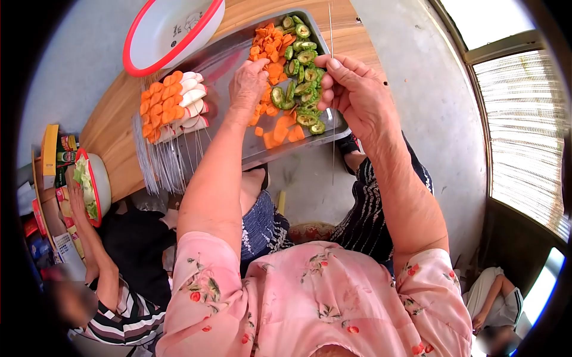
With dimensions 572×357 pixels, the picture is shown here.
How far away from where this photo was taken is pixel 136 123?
0.42m

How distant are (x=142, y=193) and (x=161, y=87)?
0.81 meters

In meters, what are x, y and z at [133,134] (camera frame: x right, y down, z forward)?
(-0.554, -0.136, 0.425)

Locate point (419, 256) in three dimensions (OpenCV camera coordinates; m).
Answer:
(0.173, 0.116, 0.199)

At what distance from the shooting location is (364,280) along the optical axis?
0.22m

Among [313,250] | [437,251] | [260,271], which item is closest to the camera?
[437,251]

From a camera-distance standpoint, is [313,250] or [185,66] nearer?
[313,250]

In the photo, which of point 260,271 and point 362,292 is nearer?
point 362,292

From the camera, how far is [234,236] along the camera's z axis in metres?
0.23

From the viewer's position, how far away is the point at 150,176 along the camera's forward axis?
453 mm

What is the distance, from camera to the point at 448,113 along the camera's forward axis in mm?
613

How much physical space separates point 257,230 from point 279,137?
20.0 centimetres

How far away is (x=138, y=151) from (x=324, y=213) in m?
0.76

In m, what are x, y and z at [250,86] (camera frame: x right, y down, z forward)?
(-0.079, -0.152, 0.282)

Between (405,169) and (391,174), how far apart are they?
0.02 meters

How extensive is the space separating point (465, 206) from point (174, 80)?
1.35m

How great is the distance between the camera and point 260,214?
348 mm

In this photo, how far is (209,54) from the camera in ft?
1.14

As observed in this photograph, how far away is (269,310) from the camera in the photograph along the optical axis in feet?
0.56

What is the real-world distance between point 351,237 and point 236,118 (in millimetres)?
322

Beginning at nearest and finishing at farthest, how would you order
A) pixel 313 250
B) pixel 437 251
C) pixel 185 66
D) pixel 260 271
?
pixel 437 251 < pixel 260 271 < pixel 313 250 < pixel 185 66

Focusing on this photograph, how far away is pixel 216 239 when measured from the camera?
0.19 metres

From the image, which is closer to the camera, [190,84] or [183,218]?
[183,218]
